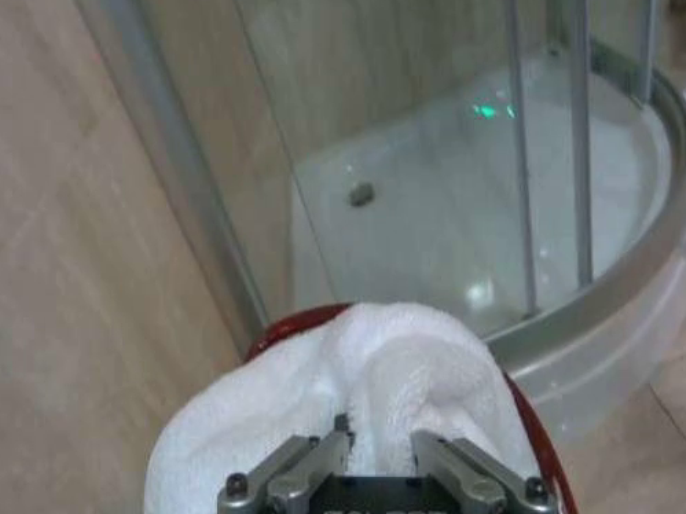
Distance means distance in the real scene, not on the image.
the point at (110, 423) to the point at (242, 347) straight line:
25.9 cm
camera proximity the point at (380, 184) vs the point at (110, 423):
the point at (110, 423)
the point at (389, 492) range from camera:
13.5 cm
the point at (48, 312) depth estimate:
28.4 cm
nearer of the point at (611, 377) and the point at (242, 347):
the point at (242, 347)
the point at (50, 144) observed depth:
32.2 cm
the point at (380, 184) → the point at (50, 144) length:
34.0 cm
